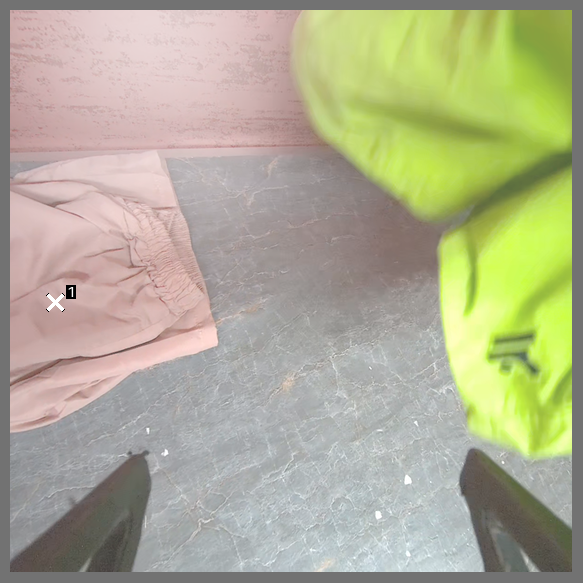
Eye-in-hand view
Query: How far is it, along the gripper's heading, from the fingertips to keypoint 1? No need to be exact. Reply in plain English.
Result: Roughly 224 mm ahead of the tips.
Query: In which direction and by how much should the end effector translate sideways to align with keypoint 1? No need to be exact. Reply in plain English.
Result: Something like 252 mm left.
